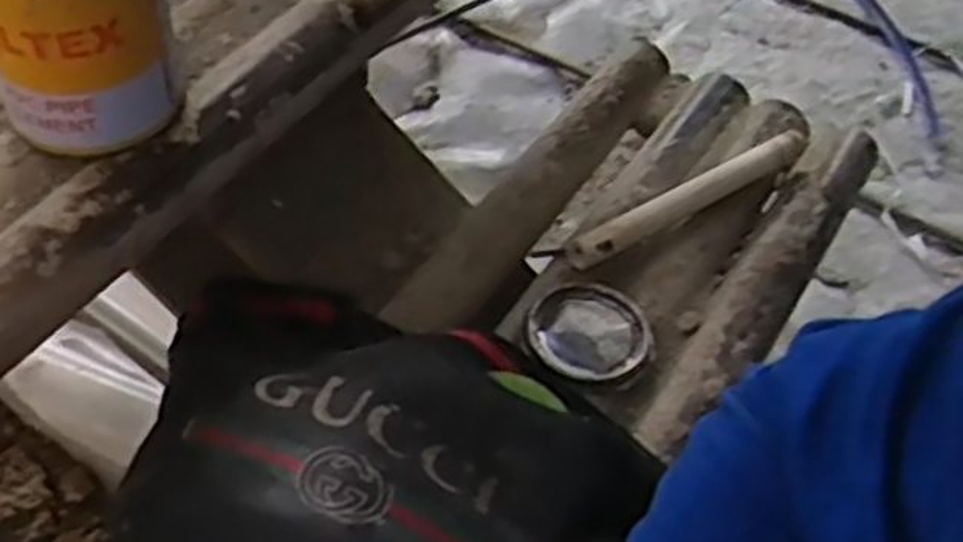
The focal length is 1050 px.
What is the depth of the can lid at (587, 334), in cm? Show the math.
Opposite edges: (522, 335), (653, 335)
True size: about 7.7 cm
Apparent size = 653 - 522 = 131 px
Distance from the camera = focal length * true size / apparent size = 1050 * 7.7 / 131 = 61.7 cm
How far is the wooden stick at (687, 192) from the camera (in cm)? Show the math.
Opposite edges: (567, 260), (806, 139)
True size: about 17.1 cm
Apparent size = sqrt((806 - 567)^2 + (260 - 139)^2) = 268 px
Distance from the camera = focal length * true size / apparent size = 1050 * 17.1 / 268 = 67.0 cm
